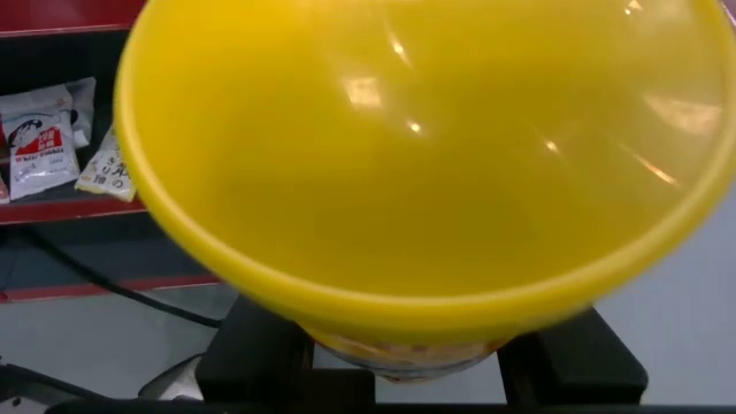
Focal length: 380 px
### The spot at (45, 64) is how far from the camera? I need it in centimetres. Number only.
79.8

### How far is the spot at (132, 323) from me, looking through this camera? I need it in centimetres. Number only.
110.8

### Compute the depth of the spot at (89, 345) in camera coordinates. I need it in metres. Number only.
1.092

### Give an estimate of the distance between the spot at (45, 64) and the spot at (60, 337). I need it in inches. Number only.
30.6

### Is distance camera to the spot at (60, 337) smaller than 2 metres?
Yes

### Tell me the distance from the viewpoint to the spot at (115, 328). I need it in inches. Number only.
43.5

